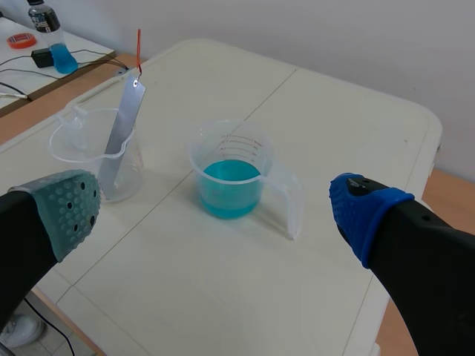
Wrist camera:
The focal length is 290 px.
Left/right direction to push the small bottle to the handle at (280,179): right.
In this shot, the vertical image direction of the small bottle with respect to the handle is up.
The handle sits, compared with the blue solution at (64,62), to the right in the photo.
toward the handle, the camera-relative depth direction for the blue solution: closer
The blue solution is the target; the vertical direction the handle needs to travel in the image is up.
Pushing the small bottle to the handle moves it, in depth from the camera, closer
